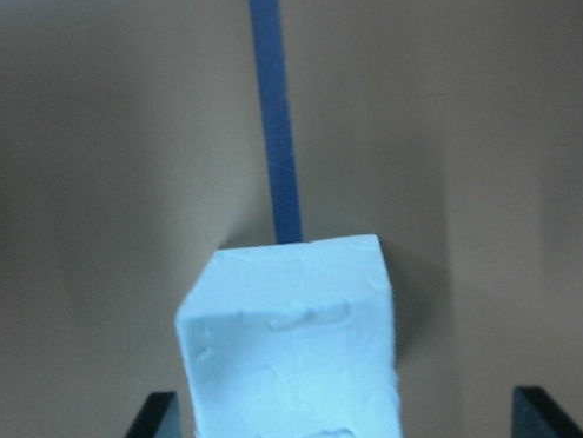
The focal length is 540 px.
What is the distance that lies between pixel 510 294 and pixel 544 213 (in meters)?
0.033

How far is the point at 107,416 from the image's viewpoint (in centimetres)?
23.2

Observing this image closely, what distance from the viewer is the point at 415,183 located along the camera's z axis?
0.191m

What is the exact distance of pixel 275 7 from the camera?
18.0 cm

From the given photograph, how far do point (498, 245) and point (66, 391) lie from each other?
18.2 cm

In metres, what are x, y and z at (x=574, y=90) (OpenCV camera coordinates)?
(0.094, -0.043, 0.178)

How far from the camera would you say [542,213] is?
0.624 feet

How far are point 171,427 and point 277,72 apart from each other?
0.116 meters

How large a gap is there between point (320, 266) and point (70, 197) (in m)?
0.101

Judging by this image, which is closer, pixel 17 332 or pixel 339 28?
pixel 339 28

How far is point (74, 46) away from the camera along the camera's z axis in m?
0.190

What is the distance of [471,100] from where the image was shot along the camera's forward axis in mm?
182

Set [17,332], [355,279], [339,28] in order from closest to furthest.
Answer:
[355,279], [339,28], [17,332]

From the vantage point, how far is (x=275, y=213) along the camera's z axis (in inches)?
7.87

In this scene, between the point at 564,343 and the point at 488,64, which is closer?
the point at 488,64

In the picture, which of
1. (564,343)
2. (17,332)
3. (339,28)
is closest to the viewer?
(339,28)

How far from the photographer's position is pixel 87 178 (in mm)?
203

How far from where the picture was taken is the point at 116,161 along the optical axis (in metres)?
0.200

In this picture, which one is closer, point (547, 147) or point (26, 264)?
point (547, 147)

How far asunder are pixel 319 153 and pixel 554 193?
8.3cm

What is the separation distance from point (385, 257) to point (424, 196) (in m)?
0.027

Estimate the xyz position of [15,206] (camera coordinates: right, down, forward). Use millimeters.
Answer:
(-104, -5, 209)

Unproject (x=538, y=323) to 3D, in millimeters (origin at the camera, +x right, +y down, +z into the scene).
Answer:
(92, 39, 202)
